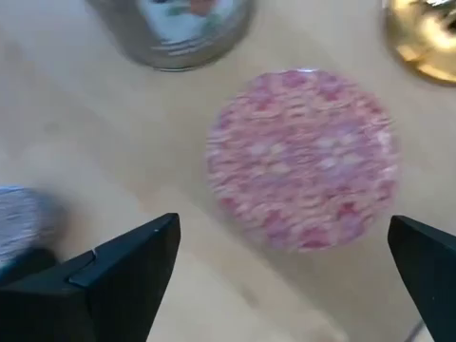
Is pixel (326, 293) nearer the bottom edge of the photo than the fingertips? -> Yes.
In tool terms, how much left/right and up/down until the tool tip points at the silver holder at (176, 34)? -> Left: 4.3 cm and up: 6.6 cm.
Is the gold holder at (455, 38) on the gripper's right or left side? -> Right.
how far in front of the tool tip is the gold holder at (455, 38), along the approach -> 5.9 cm.
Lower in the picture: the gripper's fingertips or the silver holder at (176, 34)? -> The gripper's fingertips.
